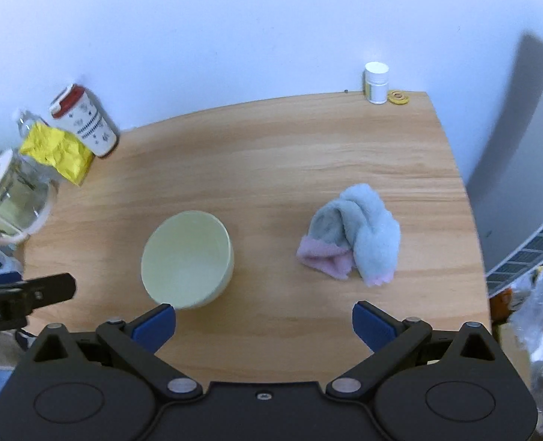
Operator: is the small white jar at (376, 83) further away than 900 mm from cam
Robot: No
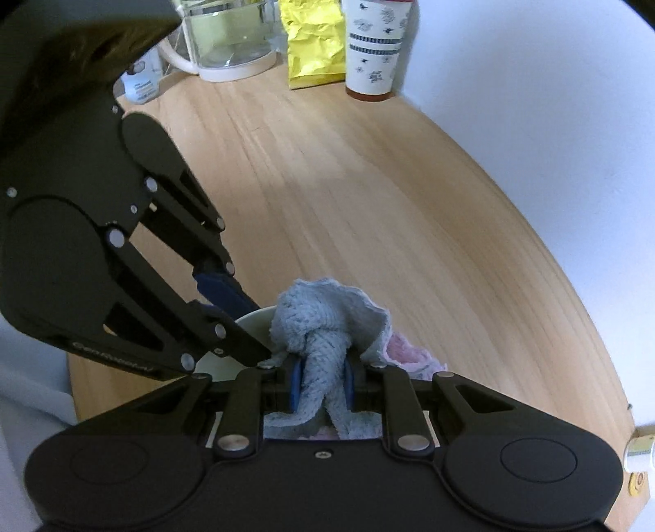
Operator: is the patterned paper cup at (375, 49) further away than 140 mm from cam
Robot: Yes
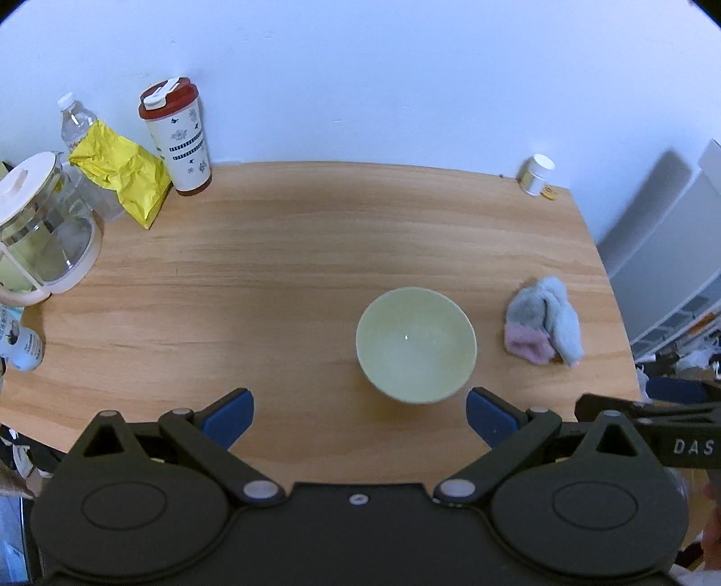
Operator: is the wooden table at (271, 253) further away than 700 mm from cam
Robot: No
